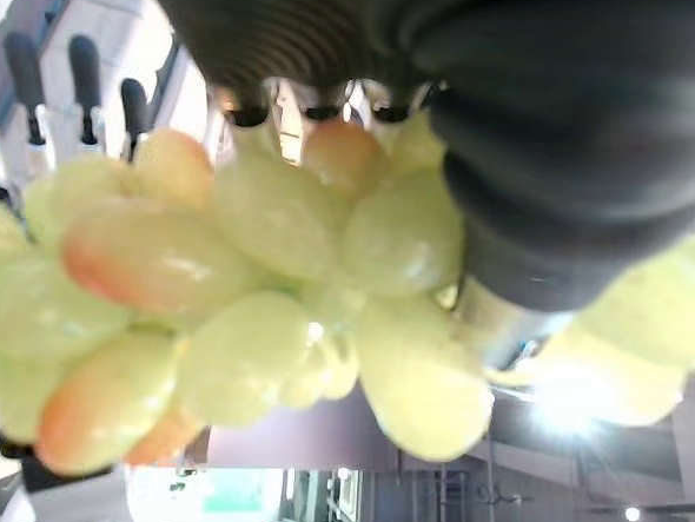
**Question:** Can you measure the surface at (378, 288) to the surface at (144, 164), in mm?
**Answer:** Around 86 millimeters, point to point.

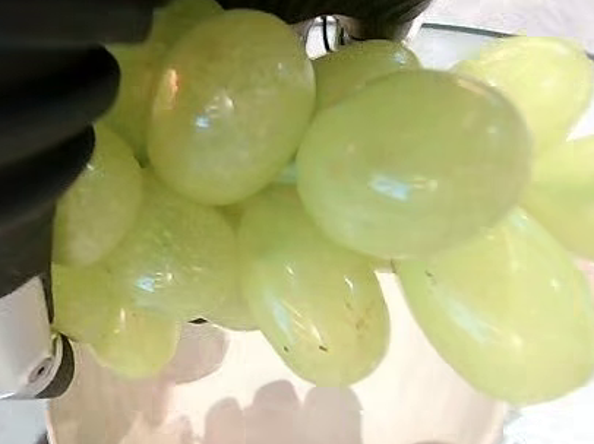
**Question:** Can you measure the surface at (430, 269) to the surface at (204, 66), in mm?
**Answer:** Around 52 millimeters, point to point.

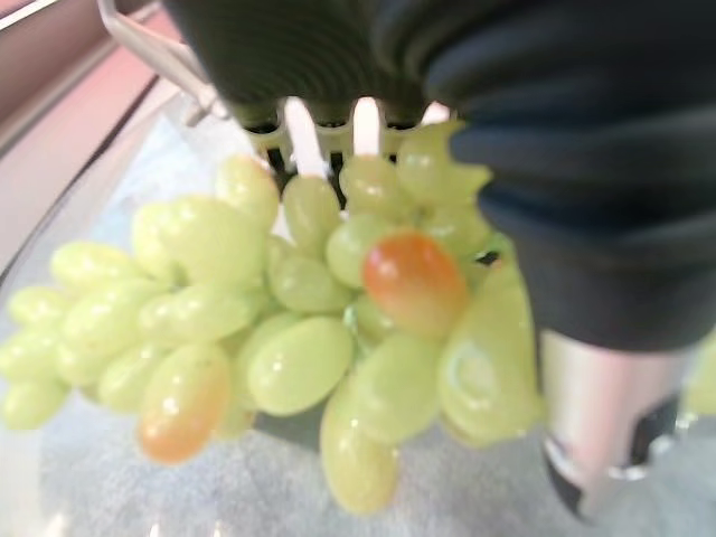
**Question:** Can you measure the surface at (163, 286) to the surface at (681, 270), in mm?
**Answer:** Around 126 millimeters, point to point.

